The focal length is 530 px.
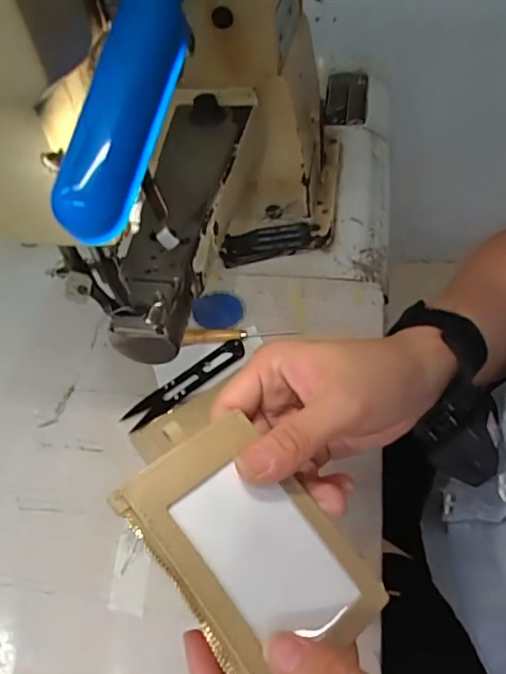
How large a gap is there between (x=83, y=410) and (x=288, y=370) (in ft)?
0.779

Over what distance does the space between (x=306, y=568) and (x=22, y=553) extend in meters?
0.235

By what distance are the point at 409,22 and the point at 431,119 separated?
0.992ft

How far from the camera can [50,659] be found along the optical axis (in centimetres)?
32.9

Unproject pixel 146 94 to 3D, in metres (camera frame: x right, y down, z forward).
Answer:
(-0.031, -0.071, 0.153)

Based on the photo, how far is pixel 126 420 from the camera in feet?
1.397

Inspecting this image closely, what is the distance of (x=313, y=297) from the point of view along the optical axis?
50.1 cm

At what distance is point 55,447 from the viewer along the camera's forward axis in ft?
1.371

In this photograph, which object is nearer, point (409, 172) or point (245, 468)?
point (245, 468)

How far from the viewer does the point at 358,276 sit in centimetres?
51.8

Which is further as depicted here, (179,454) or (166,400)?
(166,400)

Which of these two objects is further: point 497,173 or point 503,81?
point 497,173

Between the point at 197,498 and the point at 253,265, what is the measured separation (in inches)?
13.37

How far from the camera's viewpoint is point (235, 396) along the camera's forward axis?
0.866 ft

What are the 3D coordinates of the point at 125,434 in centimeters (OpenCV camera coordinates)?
(-10.1, 7.8, 41.9)

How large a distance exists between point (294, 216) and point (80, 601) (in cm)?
39.7

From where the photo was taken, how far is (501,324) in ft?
1.130

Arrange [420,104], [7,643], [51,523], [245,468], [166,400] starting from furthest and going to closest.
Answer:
[420,104]
[166,400]
[51,523]
[7,643]
[245,468]

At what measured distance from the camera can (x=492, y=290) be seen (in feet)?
1.173

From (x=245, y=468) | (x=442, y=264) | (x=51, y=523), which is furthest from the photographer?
(x=442, y=264)

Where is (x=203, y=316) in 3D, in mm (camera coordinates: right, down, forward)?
(-45, -19, 486)

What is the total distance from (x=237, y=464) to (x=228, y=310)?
27.7 cm

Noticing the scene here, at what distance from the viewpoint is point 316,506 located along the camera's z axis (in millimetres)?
245
